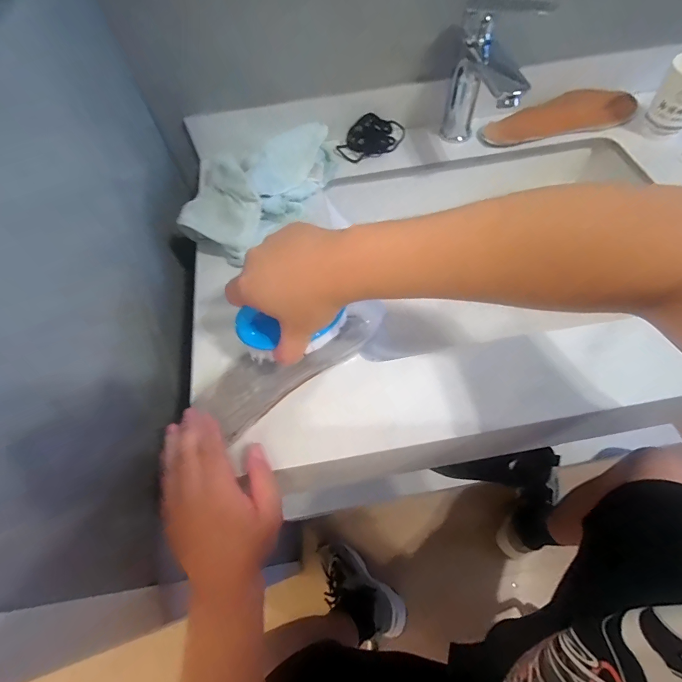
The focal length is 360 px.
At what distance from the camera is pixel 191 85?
66.9 centimetres

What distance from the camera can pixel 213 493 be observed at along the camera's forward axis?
0.999ft

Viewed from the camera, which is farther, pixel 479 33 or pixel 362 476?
pixel 362 476

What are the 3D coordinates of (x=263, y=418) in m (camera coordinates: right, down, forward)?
(-0.075, 0.075, 0.351)

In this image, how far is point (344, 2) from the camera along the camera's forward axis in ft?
1.927

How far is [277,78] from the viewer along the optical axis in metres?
0.684

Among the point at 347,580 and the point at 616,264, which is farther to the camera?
the point at 347,580

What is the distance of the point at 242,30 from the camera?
2.083ft

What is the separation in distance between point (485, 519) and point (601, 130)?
93.5 cm

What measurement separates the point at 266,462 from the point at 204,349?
0.149m

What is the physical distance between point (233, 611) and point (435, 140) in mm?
637

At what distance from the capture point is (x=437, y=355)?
382 millimetres

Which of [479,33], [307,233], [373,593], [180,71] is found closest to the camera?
[307,233]

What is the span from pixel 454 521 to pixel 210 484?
918 millimetres

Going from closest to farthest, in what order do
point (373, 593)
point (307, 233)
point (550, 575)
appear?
point (307, 233) → point (373, 593) → point (550, 575)

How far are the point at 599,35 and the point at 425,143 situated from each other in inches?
13.60

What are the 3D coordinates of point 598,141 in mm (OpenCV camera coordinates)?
(389, -301, 549)

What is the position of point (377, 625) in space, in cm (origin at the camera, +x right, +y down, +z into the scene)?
(8.0, 62.4, 79.8)

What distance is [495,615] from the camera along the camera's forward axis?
0.936 m

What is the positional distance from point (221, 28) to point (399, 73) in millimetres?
319

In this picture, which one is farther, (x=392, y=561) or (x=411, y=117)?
(x=392, y=561)

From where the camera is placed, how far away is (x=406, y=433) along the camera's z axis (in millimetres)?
349

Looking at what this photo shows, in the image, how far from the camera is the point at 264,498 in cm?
31.6
